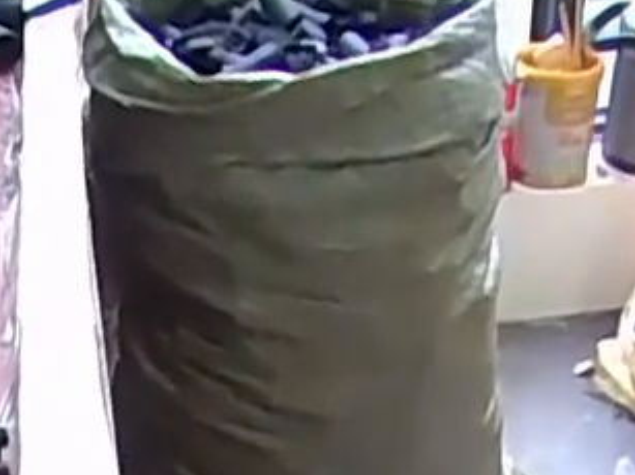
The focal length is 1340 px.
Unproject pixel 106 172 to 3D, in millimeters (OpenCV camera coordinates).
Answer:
(-188, -58, 1182)

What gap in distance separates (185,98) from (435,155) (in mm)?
215

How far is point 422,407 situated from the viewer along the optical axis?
49.92 inches

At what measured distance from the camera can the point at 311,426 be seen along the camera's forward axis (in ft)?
4.067

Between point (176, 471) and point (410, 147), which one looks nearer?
point (410, 147)

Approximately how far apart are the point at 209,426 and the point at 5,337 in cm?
53.1

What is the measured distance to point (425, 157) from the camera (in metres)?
1.134

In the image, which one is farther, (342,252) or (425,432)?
(425,432)

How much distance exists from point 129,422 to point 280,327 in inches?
7.92

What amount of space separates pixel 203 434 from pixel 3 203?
44.3 centimetres

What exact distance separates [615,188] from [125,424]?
2.927ft

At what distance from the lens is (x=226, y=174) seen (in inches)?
45.50

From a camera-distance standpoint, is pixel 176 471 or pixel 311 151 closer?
pixel 311 151

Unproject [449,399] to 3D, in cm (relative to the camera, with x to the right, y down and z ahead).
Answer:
(12.3, 15.2, 127.3)

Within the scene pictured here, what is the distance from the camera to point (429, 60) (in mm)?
1104

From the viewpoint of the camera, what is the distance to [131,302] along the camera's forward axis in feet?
4.076

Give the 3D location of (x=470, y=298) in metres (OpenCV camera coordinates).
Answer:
(0.136, 0.055, 1.220)

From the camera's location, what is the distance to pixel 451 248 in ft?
3.882

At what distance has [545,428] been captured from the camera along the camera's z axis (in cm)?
177.4

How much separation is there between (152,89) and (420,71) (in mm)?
233

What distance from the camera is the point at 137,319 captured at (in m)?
1.248
